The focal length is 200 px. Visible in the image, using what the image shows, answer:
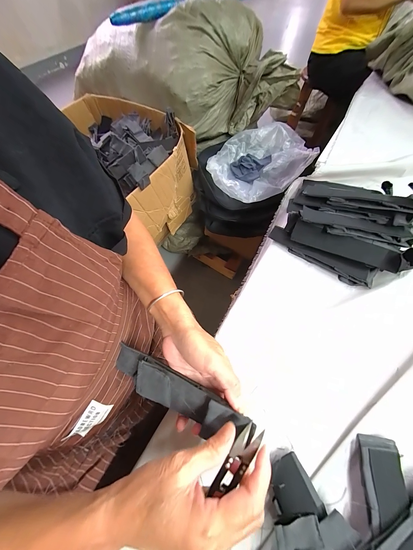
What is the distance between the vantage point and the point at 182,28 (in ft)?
2.483

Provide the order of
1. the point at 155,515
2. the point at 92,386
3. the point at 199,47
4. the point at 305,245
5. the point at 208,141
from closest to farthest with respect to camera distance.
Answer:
the point at 155,515 < the point at 92,386 < the point at 305,245 < the point at 199,47 < the point at 208,141

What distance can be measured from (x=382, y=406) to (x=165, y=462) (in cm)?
29.9

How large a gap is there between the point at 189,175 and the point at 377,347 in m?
0.911

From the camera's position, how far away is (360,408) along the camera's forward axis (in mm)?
285

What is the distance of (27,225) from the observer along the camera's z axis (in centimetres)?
14.5

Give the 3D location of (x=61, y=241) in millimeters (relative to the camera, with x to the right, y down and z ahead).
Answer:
(-121, -28, 171)

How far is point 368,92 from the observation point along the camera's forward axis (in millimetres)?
712

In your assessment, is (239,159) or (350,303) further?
(239,159)

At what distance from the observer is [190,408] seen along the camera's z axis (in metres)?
0.241

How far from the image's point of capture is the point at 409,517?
216 millimetres

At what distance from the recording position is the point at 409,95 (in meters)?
0.656

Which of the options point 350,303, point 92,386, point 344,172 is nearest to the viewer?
point 92,386

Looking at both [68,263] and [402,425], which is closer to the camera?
[68,263]

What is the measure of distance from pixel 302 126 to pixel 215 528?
2.074 metres

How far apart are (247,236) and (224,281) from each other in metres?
0.404

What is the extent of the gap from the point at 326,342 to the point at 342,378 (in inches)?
2.04

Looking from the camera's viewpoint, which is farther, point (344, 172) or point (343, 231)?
point (344, 172)

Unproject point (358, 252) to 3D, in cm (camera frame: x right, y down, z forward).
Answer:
(27.1, -4.1, 36.5)

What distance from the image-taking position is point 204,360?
219 mm

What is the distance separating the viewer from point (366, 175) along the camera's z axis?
1.592ft

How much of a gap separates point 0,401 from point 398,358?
0.479 m

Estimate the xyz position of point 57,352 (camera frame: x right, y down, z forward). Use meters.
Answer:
(-0.134, 0.070, 0.185)
